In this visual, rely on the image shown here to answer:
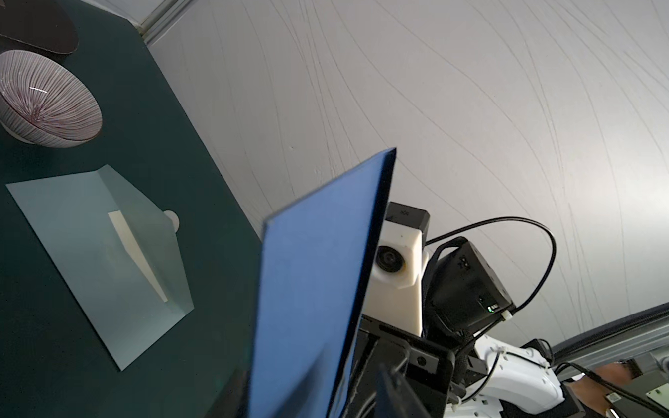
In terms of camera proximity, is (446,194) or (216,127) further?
(216,127)

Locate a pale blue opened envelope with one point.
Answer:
(103, 260)

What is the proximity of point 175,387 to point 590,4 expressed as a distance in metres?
0.836

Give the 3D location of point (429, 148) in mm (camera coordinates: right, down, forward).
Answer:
(186, -114, 669)

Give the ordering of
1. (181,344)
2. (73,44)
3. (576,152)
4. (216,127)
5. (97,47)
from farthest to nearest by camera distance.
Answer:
1. (216,127)
2. (576,152)
3. (97,47)
4. (73,44)
5. (181,344)

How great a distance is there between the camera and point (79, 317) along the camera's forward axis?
0.332m

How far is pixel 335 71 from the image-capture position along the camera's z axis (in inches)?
26.69

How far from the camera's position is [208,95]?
73.4 centimetres

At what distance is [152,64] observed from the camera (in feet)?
2.220

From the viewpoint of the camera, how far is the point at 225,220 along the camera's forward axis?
0.641 meters

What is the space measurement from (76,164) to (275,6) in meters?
0.482

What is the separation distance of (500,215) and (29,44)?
2.592ft

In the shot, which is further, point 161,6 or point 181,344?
point 161,6

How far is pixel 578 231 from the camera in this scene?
64.6cm

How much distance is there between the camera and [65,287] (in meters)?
0.332

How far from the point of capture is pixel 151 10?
68.9 cm

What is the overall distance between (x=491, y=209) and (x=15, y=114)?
721 mm

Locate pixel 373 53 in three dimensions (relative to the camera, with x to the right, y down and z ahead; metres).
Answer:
(0.076, -0.288, 0.658)
